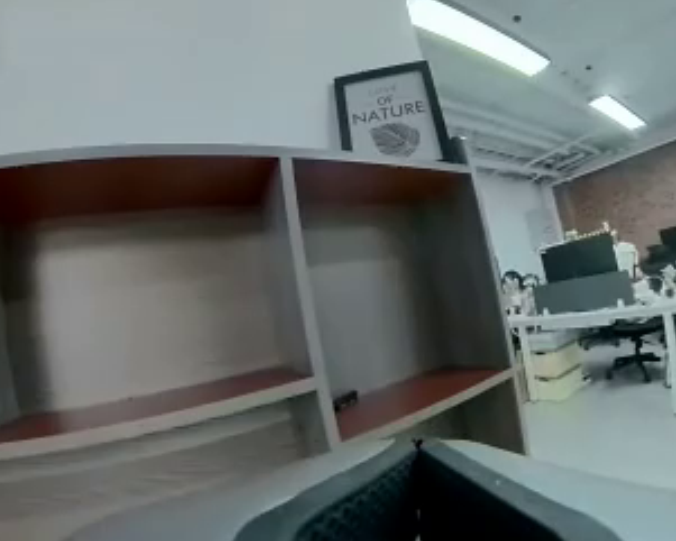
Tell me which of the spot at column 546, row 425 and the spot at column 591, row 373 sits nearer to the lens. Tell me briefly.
The spot at column 546, row 425.
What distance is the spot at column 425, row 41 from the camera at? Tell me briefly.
Depth: 2.12 m.
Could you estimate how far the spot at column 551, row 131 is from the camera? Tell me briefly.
Close to 3.44 m.
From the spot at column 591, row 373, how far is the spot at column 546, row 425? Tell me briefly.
I get 1.23 m.
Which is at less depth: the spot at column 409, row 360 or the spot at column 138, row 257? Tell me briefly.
The spot at column 138, row 257 is in front.
